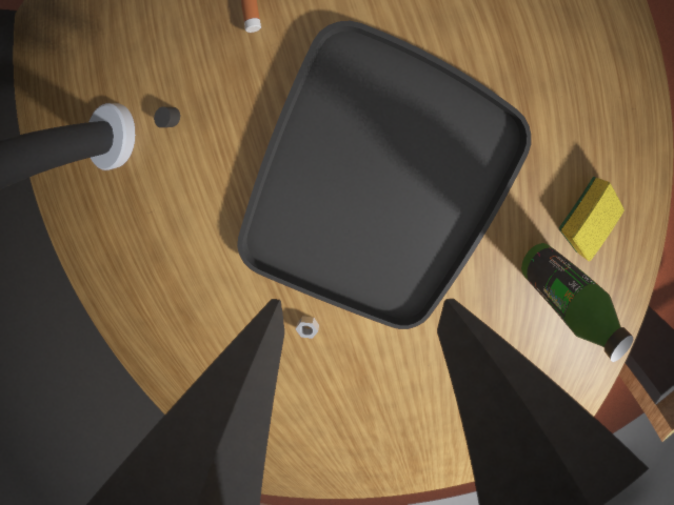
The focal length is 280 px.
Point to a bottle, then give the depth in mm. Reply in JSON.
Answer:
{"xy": [576, 300], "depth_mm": 200}

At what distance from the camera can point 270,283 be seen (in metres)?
0.343

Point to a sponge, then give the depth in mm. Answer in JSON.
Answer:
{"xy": [592, 218], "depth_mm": 239}

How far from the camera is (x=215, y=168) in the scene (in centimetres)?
28.7

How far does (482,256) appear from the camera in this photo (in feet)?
1.007

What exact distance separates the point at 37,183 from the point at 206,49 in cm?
44.6

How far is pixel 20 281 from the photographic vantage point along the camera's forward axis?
0.269m

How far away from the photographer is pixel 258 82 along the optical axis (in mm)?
246

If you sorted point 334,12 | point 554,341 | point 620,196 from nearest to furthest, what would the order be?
point 334,12
point 620,196
point 554,341

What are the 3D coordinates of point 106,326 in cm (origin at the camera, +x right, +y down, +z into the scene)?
(-46.9, 15.1, 42.4)

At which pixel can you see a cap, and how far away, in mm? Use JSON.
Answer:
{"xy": [166, 117], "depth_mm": 243}

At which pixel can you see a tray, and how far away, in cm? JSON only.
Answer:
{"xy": [380, 177], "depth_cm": 27.7}

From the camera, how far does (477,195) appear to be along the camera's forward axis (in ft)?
0.902

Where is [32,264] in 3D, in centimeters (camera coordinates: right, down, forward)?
(-57.0, 2.3, 30.1)

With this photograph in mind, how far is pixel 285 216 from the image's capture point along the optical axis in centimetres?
30.2

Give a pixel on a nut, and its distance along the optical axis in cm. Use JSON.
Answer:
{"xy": [308, 330], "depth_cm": 36.4}

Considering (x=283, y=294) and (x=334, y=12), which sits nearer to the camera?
(x=334, y=12)

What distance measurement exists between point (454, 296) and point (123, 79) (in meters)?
0.516

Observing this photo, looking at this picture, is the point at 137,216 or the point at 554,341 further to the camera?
the point at 554,341

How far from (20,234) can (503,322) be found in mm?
839

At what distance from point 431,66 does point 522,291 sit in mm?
303

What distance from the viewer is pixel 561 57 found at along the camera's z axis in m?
0.195
